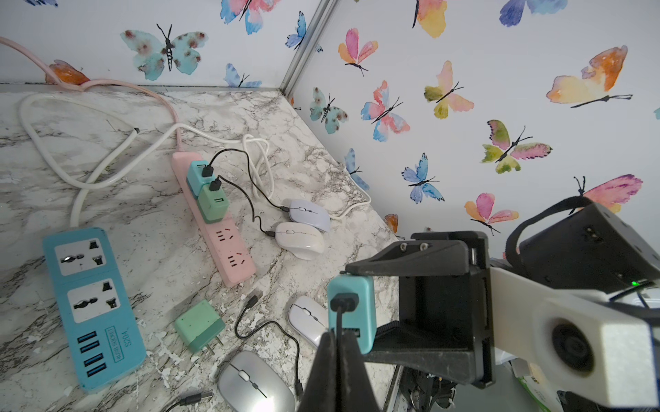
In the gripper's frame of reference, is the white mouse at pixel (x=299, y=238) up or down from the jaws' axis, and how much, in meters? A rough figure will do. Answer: Down: 0.16 meters.
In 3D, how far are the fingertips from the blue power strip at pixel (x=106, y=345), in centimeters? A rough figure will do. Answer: 28 centimeters.
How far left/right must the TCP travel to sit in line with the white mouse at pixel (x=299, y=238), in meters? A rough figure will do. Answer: Left: 0.07 meters.
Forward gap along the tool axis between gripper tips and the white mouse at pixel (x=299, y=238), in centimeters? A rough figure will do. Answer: 32 centimeters.
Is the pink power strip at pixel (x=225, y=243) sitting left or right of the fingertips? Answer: Left.
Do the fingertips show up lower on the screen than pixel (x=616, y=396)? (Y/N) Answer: N.
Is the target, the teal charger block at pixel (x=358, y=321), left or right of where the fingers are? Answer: Right.
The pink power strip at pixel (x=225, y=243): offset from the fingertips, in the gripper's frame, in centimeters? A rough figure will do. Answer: Left: 17 centimeters, down: 12 centimeters, forward: 24 centimeters.
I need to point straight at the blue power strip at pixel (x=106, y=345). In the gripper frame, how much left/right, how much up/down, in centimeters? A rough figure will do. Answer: Left: 23 centimeters, down: 13 centimeters.
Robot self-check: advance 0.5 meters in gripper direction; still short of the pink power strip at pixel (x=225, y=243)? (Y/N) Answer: N.
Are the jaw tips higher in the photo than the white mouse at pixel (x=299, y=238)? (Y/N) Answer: N.
